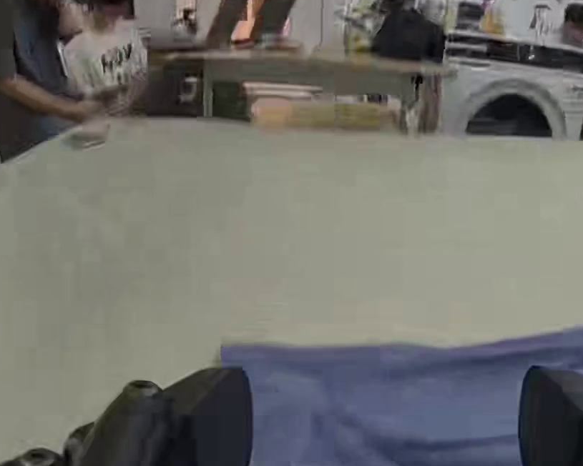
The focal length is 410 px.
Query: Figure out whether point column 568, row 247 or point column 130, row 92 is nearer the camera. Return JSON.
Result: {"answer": "point column 568, row 247"}
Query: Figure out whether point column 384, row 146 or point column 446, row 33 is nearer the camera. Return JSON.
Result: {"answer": "point column 384, row 146"}
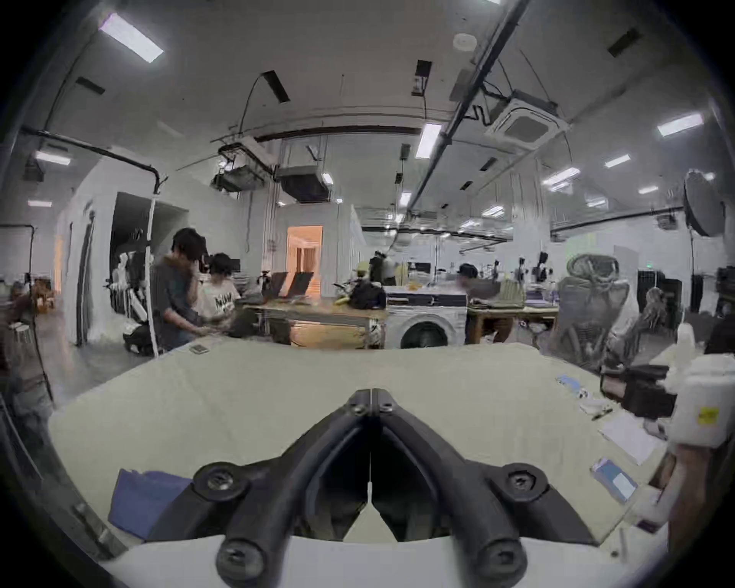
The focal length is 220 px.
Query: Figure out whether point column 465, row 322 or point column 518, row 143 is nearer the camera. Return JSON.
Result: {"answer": "point column 465, row 322"}
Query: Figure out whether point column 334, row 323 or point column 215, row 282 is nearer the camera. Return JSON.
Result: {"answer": "point column 334, row 323"}
